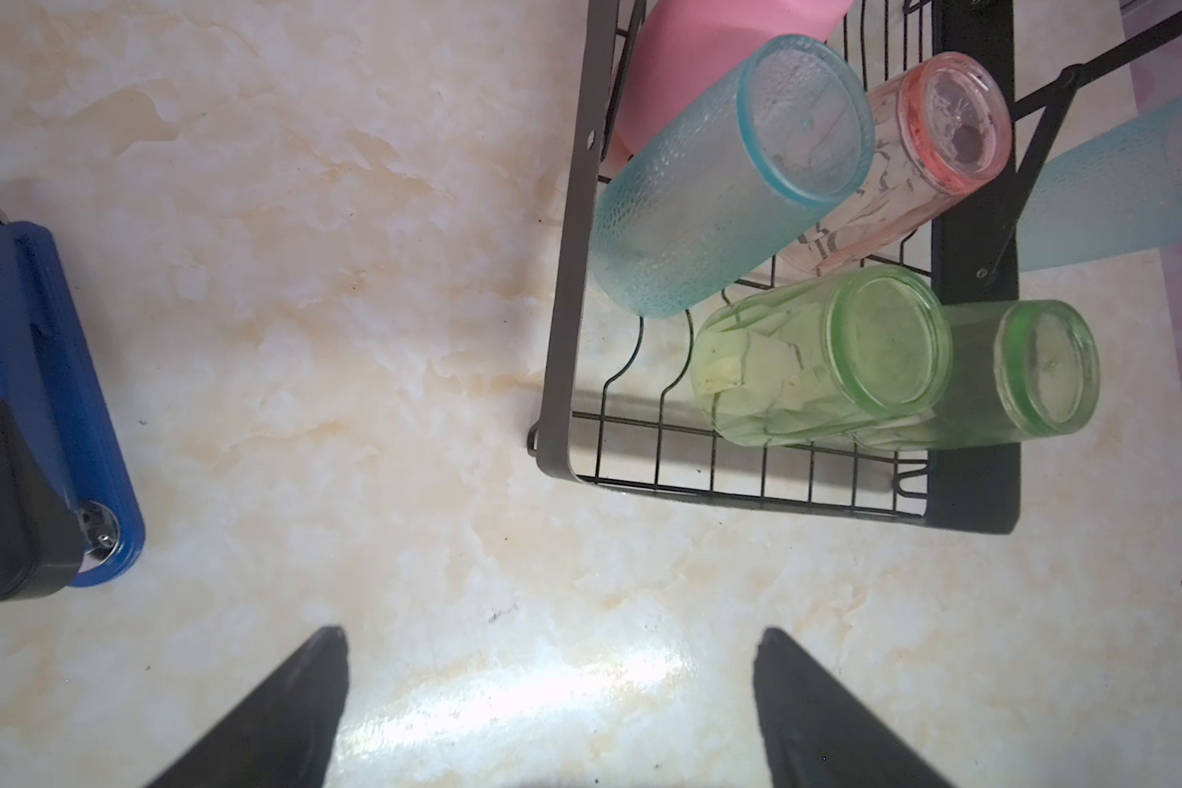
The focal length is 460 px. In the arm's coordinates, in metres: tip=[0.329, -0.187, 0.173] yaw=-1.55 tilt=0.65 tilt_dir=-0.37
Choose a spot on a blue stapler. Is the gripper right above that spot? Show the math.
Blue stapler: pixel (31, 509)
Going straight down, the gripper lands at: (455, 533)
Error right in the picture ≈ -0.152 m
Error up in the picture ≈ 0.022 m
Picture right, in the arm's axes = (cos(yaw), sin(yaw)) = (cos(-1.55), sin(-1.55)) = (0.021, -1.000)
Picture up, in the arm's axes = (-sin(yaw), cos(yaw)) = (1.000, 0.021)
Move = error right × picture right + error up × picture up = -0.152 × (0.021, -1.000) + 0.022 × (1.000, 0.021) = (0.019, 0.152) m
New position = tip + move = (0.329, -0.187) + (0.019, 0.152) = (0.348, -0.035) m
Length of the move = √(0.019² + 0.152²) = 0.153 m
Lined up (within 0.02 m)? 0.153 ≥ 0.02, so no
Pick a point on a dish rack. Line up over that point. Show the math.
Dish rack: pixel (621, 432)
Going straight down, the gripper lands at: (455, 533)
Error right in the picture ≈ 0.097 m
Error up in the picture ≈ 0.051 m
Picture right, in the arm's axes = (cos(yaw), sin(yaw)) = (cos(-1.55), sin(-1.55)) = (0.021, -1.000)
Picture up, in the arm's axes = (-sin(yaw), cos(yaw)) = (1.000, 0.021)
Move = error right × picture right + error up × picture up = 0.097 × (0.021, -1.000) + 0.051 × (1.000, 0.021) = (0.053, -0.096) m
New position = tip + move = (0.329, -0.187) + (0.053, -0.096) = (0.382, -0.283) m
Length of the move = √(0.053² + (-0.096)²) = 0.110 m
Lined up before the move (within 0.02 m)? 0.110 ≥ 0.02, so no
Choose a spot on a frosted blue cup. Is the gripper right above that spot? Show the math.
Frosted blue cup: pixel (764, 153)
Going straight down, the gripper lands at: (455, 533)
Error right in the picture ≈ 0.083 m
Error up in the picture ≈ 0.130 m
Picture right, in the arm's axes = (cos(yaw), sin(yaw)) = (cos(-1.55), sin(-1.55)) = (0.021, -1.000)
Picture up, in the arm's axes = (-sin(yaw), cos(yaw)) = (1.000, 0.021)
Move = error right × picture right + error up × picture up = 0.083 × (0.021, -1.000) + 0.130 × (1.000, 0.021) = (0.132, -0.080) m
New position = tip + move = (0.329, -0.187) + (0.132, -0.080) = (0.461, -0.267) m
Length of the move = √(0.132² + (-0.080)²) = 0.154 m
Lined up (within 0.02 m)? 0.154 ≥ 0.02, so no
